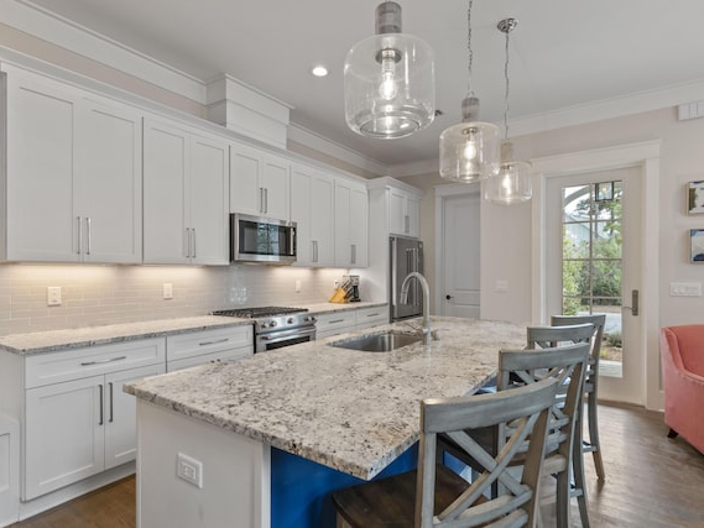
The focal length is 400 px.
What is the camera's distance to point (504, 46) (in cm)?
296

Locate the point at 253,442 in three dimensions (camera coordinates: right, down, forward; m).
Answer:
(-0.26, 0.47, 1.05)

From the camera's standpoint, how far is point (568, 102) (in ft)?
13.0

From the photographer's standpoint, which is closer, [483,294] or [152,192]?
[152,192]

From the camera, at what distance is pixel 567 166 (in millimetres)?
4122

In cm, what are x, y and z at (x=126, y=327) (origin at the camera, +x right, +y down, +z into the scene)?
(-160, 45, 282)

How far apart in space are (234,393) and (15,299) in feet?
6.61

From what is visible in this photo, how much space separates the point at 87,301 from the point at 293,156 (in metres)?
2.26

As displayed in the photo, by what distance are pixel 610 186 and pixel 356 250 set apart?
2.81m

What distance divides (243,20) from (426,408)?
9.18 feet

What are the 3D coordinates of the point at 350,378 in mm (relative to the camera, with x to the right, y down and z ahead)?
(-5, 438, 1511)

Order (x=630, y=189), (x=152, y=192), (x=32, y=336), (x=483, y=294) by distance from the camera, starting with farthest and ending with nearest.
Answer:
1. (x=483, y=294)
2. (x=630, y=189)
3. (x=152, y=192)
4. (x=32, y=336)

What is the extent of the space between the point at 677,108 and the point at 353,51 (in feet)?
11.9

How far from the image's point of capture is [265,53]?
10.0 feet

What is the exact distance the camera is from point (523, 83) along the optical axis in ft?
11.7

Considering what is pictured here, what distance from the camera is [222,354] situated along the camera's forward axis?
3025mm

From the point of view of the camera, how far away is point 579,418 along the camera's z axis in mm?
1861

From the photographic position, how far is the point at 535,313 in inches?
167

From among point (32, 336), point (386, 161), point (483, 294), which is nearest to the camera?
point (32, 336)

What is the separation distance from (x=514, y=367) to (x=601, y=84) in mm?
3492

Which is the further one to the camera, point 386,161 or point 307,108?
point 386,161

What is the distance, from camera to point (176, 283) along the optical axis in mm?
3344

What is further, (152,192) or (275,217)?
(275,217)
